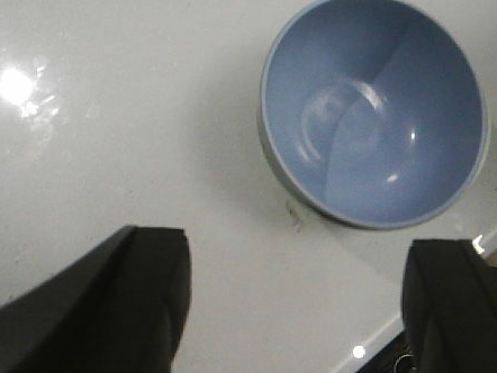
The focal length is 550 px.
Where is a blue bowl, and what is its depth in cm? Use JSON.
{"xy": [373, 117], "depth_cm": 36.7}
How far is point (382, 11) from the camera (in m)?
0.325
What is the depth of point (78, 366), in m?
0.078
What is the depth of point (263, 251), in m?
0.351
